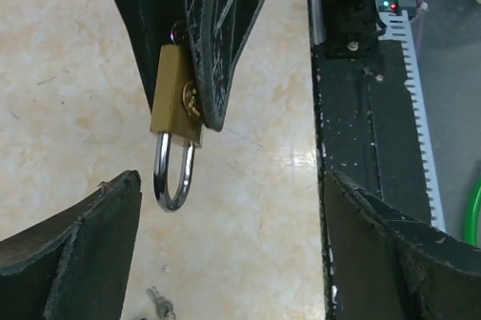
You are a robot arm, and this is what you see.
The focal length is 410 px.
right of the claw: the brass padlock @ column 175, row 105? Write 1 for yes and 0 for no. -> 0
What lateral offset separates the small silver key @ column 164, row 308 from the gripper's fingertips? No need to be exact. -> 7 centimetres to the left.
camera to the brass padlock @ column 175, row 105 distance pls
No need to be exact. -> 14 centimetres.
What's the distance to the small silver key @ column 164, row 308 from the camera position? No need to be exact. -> 41 centimetres.
